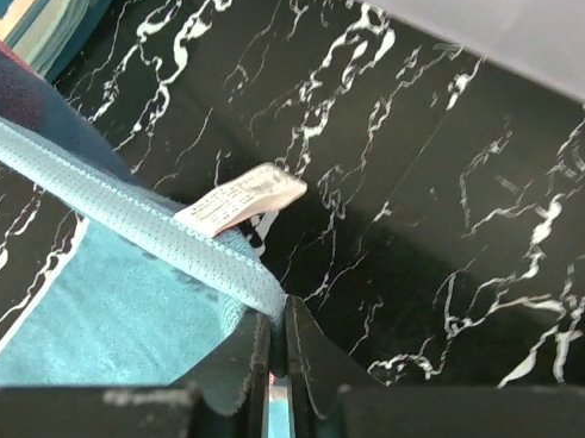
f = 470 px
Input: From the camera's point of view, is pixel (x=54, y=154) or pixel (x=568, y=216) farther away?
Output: Pixel (x=568, y=216).
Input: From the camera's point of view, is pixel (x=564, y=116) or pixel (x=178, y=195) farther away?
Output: Pixel (x=178, y=195).
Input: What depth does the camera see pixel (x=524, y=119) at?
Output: 12.5 inches.
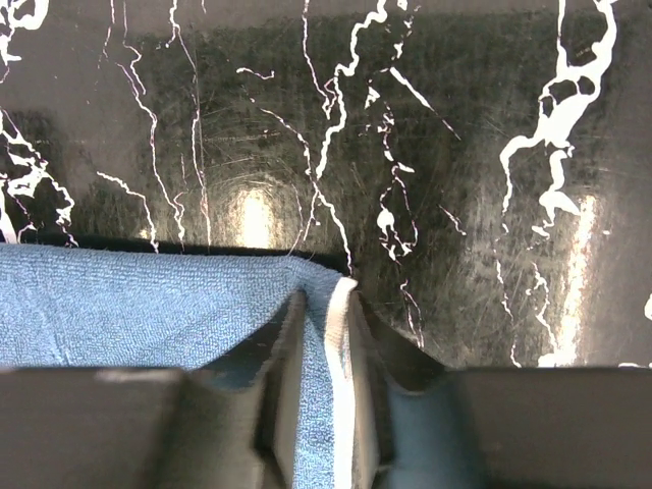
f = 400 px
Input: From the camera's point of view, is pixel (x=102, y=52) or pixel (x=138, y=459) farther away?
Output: Pixel (x=102, y=52).
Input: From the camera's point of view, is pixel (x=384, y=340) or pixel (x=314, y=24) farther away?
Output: Pixel (x=314, y=24).
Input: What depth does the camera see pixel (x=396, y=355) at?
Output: 3.4 inches.
